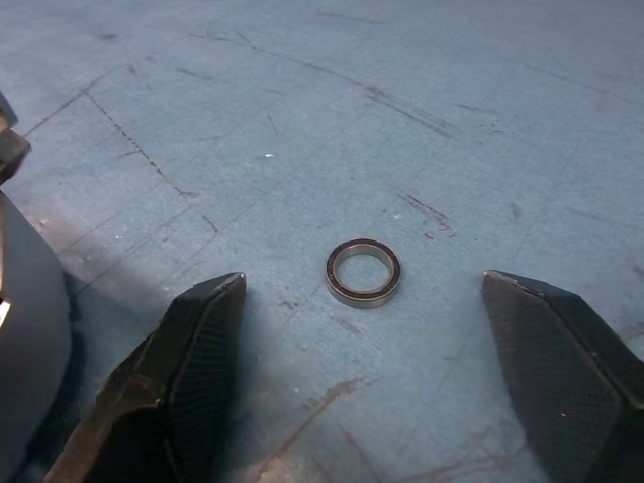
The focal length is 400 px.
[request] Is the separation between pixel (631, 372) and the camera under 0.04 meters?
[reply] nope
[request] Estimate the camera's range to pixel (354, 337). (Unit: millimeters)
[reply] Approximately 100 millimeters.
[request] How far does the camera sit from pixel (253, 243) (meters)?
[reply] Estimated at 0.121 meters.
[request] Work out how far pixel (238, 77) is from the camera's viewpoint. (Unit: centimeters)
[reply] Somewhere near 18.5 centimeters.
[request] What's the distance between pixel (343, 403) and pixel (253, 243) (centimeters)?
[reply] Just about 5.4 centimeters.
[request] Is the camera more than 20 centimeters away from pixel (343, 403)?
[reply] nope
